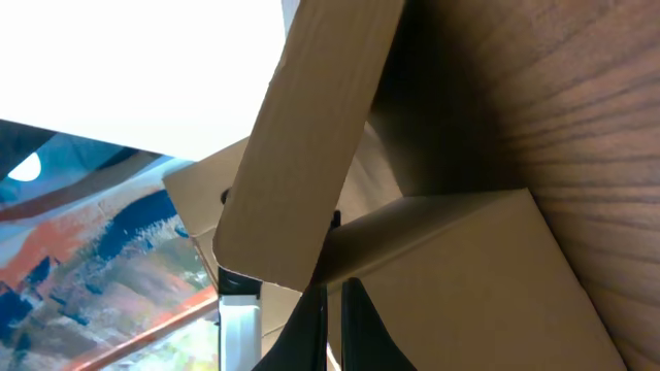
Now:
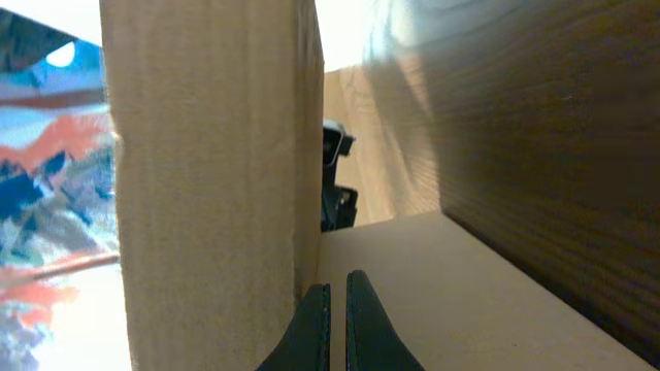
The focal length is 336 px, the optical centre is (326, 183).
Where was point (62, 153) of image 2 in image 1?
[46, 259]
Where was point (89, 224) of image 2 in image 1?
[85, 324]
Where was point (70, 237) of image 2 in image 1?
[68, 345]
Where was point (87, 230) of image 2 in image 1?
[84, 332]
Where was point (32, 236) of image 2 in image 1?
[27, 355]
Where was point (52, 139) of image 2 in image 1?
[33, 249]
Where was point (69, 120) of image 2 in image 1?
[49, 225]
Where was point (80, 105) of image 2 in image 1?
[58, 207]
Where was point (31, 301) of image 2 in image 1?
out of view
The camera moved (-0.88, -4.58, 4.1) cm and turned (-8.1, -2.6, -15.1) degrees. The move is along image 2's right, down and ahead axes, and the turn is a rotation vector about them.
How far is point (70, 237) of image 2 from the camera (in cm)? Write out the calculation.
Match in image 1: (68, 345)
Lens distortion: small
Without the rotation = (68, 345) rotated by (8.1, 2.6, 15.1) degrees = (77, 222)
Parallax in y = 222 - 237 = -15 px
Pixels from centre = 222 - 183 = 39 px
Depth = (focal length * move down - pixels from centre * move ahead) / parallax = (336 * (-4.58) - 39 * 4.1) / (-15) = (-1538.88 - 159.9) / (-15) = -1698.78 / (-15) = 113.3 cm
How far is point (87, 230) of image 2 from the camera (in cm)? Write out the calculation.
Match in image 1: (84, 332)
Lens distortion: small
Without the rotation = (84, 332) rotated by (8.1, 2.6, 15.1) degrees = (93, 215)
Parallax in y = 215 - 230 = -15 px
Pixels from centre = 215 - 183 = 32 px
Depth = (focal length * move down - pixels from centre * move ahead) / parallax = (336 * (-4.58) - 32 * 4.1) / (-15) = (-1538.88 - 131.2) / (-15) = -1670.08 / (-15) = 111.3 cm
